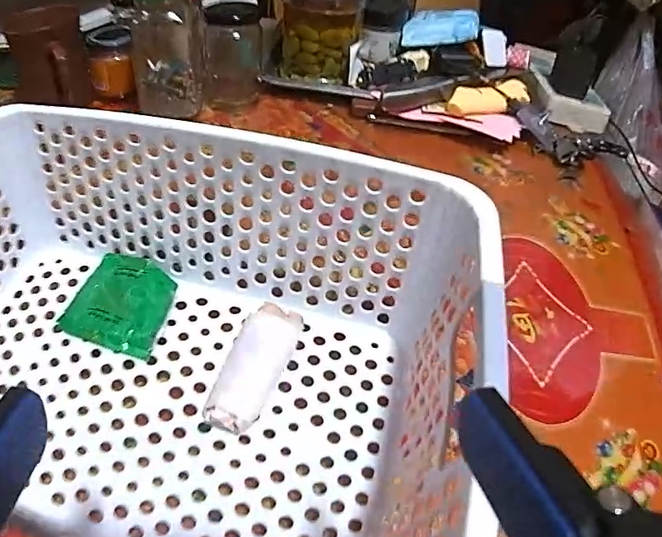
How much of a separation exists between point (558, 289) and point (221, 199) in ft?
0.890

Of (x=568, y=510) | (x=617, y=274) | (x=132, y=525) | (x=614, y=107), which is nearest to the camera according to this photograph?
(x=568, y=510)

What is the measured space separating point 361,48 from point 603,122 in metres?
0.329

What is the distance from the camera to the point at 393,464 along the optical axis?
25.3 cm

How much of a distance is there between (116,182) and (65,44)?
0.789 ft

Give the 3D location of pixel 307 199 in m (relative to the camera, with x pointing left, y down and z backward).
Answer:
(0.013, -0.038, -0.278)

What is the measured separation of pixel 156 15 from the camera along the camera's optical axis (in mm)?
399

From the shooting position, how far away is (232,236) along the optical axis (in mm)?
299

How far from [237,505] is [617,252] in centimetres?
39.2

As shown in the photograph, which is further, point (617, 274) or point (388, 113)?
point (388, 113)

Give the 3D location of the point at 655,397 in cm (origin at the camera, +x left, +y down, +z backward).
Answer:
(-24.9, 9.8, -31.7)

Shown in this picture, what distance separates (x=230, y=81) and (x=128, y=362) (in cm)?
32.0

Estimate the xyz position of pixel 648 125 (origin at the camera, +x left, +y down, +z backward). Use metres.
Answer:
(-0.512, -0.214, -0.665)

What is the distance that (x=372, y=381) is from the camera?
29.4 cm

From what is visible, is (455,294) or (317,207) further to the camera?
(317,207)

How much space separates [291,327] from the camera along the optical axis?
28.3 centimetres

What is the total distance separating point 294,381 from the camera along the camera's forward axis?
286 mm

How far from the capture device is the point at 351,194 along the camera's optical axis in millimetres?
267

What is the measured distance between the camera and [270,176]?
0.270m

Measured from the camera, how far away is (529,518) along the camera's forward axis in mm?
79

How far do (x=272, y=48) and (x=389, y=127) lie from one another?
0.193 meters

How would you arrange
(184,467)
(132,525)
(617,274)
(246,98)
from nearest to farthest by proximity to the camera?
1. (132,525)
2. (184,467)
3. (617,274)
4. (246,98)
